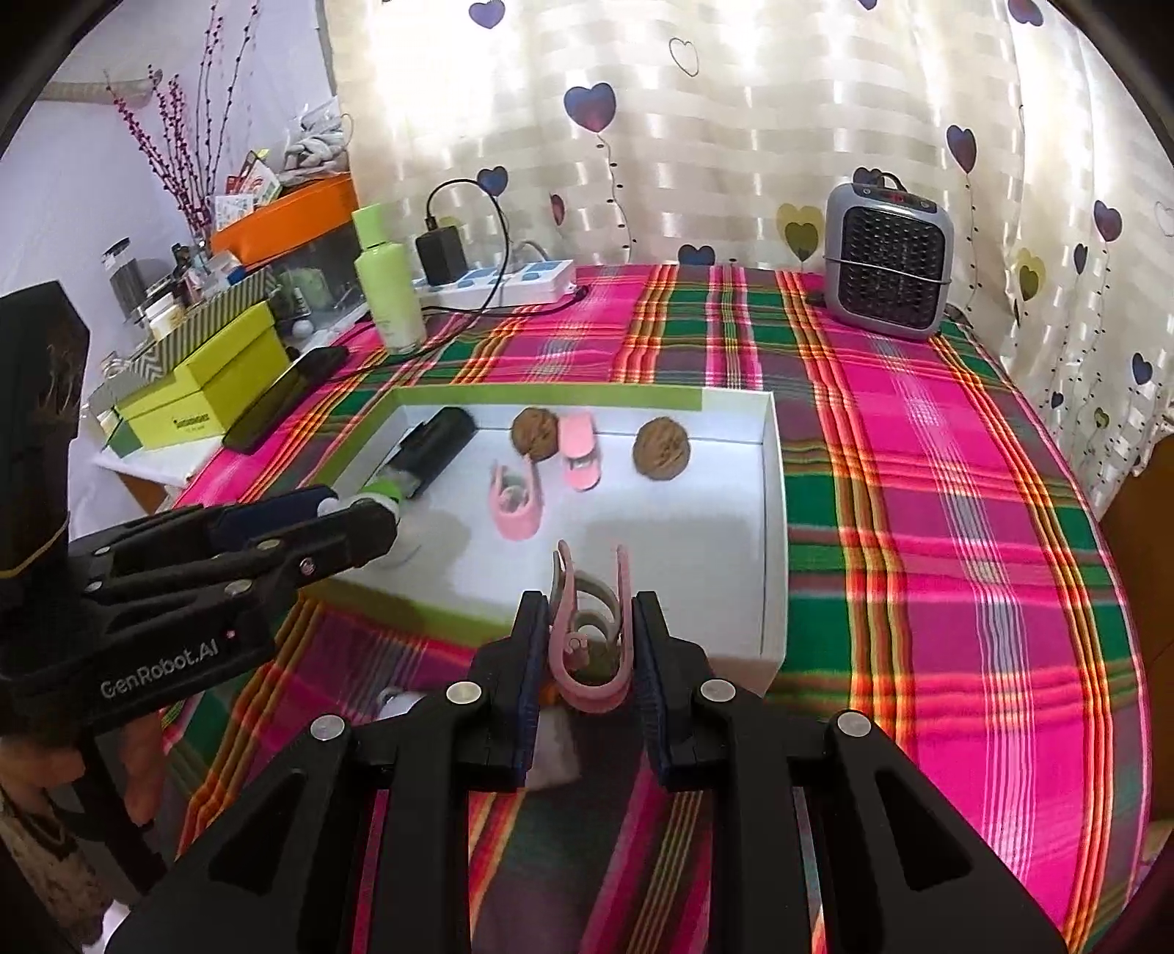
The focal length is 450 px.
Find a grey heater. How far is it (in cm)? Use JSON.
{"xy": [890, 240], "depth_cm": 25.9}
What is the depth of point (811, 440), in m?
0.24
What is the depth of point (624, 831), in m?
0.12
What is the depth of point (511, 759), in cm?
6.7
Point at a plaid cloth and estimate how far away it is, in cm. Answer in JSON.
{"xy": [960, 604], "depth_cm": 14.8}
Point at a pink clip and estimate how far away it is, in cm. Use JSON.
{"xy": [515, 498], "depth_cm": 21.7}
